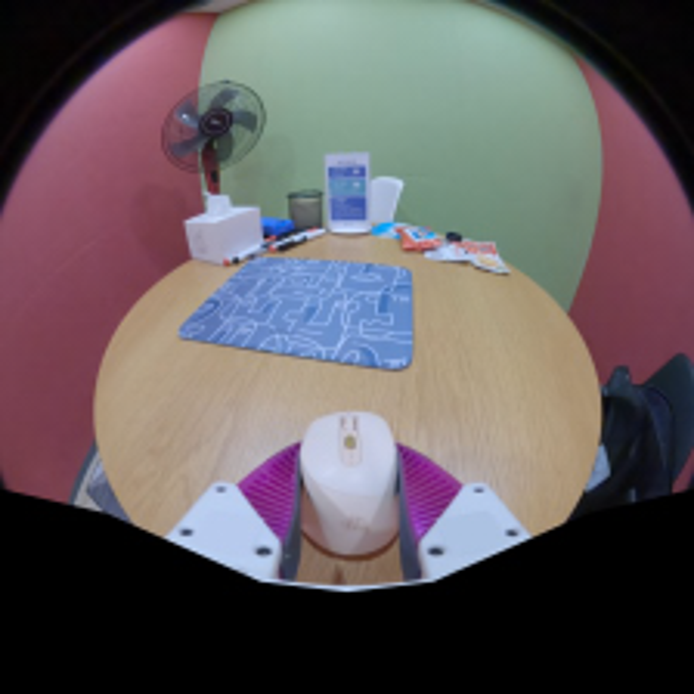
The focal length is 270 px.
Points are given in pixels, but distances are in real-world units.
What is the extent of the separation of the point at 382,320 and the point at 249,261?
30.6 cm

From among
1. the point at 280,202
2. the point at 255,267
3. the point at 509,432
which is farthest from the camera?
the point at 280,202

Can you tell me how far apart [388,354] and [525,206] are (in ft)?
4.50

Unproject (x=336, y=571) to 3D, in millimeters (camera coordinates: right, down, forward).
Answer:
(-7, 147, 129)

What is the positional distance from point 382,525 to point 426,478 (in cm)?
3.9

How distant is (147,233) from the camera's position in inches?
39.67

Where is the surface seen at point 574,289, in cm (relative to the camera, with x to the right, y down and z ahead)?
(143.4, -35.6, 121.5)

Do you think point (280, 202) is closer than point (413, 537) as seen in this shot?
No

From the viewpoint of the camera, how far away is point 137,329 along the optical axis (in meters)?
0.33

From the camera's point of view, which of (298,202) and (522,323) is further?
(298,202)

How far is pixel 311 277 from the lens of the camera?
16.57 inches

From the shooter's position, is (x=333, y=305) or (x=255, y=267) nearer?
(x=333, y=305)

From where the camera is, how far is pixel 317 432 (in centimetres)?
13.8

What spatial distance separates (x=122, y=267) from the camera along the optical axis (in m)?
0.91

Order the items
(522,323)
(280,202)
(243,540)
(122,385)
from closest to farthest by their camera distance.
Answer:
(243,540)
(122,385)
(522,323)
(280,202)

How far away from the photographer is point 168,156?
0.68 m

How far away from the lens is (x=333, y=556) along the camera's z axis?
0.14 m

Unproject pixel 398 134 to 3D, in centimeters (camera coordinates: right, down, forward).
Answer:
(24.0, -100.4, 97.5)

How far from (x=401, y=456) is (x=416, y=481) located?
0.02 meters

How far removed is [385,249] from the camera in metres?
0.54

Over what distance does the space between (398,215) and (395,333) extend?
1169mm

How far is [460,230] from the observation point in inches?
48.54

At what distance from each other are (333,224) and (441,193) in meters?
0.87
